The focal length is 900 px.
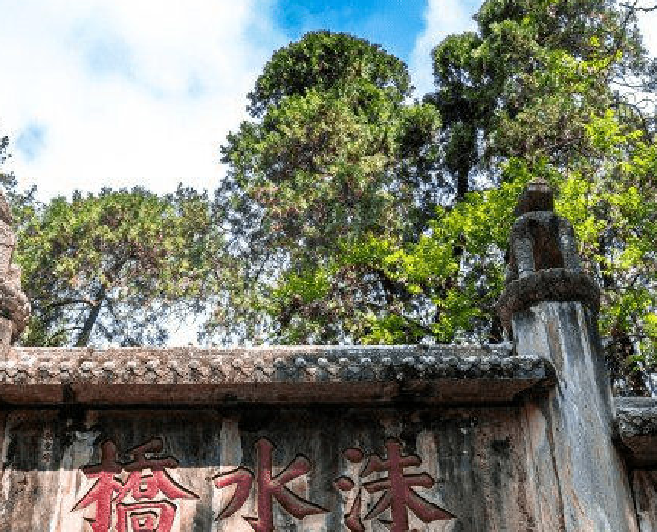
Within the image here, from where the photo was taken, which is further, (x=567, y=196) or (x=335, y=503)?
(x=567, y=196)

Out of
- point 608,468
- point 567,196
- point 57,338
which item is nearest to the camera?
point 608,468

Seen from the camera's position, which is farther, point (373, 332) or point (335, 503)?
point (373, 332)

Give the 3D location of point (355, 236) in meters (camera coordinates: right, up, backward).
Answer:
(0.36, 0.40, -12.22)

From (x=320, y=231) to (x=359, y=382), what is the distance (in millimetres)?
8634

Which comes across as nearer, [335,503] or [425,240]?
[335,503]

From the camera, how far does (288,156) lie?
537 inches

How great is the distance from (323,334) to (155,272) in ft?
11.5

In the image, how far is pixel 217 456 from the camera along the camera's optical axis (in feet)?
13.9

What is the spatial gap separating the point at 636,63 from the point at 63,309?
29.4 ft

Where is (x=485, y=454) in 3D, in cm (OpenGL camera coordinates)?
(74, -89, -419)

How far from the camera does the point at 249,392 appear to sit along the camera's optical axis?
4.21 meters

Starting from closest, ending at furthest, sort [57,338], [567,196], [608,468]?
[608,468]
[567,196]
[57,338]

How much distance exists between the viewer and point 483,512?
4055 millimetres

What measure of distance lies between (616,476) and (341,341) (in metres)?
7.85

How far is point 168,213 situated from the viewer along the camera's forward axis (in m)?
14.6

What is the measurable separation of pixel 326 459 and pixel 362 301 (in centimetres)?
804

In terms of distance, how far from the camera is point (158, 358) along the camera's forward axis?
4199mm

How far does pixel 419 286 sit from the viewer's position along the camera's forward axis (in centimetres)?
1169

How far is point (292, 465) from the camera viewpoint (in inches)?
164

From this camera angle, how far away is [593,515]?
3.88 metres

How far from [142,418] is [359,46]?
12.6m

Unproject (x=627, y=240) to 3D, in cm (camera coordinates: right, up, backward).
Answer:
(376, 31, -1129)
